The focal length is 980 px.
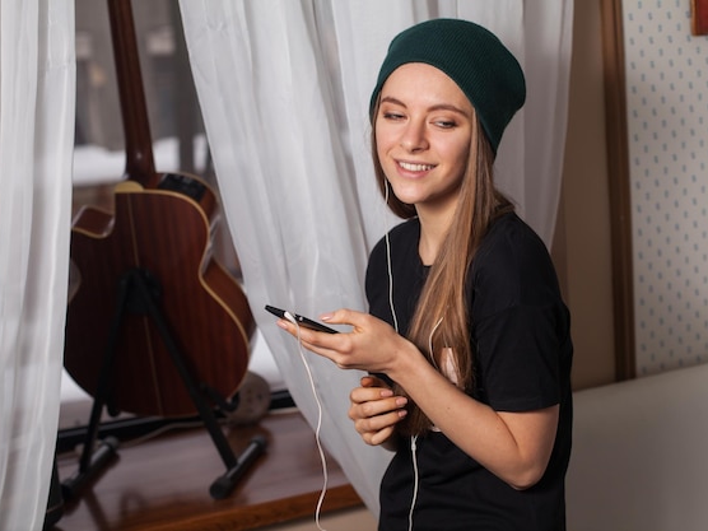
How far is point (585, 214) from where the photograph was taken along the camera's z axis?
197 cm

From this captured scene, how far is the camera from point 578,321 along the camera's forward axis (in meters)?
2.01

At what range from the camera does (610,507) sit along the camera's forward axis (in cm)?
186

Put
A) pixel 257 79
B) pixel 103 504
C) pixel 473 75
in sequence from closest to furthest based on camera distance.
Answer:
pixel 473 75 < pixel 257 79 < pixel 103 504

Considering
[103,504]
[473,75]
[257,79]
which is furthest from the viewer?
[103,504]

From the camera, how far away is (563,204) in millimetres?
1944

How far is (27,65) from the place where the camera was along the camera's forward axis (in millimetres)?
1410

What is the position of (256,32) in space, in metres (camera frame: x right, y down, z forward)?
(-0.16, -0.37, 1.57)

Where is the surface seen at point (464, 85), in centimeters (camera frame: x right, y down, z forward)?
(13, -22, 118)

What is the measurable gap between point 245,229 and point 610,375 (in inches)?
34.7

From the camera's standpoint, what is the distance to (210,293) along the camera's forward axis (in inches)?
76.9

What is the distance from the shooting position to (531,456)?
113 centimetres

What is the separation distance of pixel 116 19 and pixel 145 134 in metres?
0.23

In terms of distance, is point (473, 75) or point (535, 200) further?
point (535, 200)

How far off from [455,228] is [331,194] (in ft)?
1.43

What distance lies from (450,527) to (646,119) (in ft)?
3.49

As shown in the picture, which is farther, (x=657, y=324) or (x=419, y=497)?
(x=657, y=324)

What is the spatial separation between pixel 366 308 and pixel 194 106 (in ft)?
2.56

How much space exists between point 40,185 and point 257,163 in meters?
0.34

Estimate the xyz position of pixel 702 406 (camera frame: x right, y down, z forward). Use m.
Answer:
(0.69, 0.28, 1.96)

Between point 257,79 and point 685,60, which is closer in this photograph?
point 257,79

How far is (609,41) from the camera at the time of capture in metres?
1.91

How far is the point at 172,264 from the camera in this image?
76.7 inches
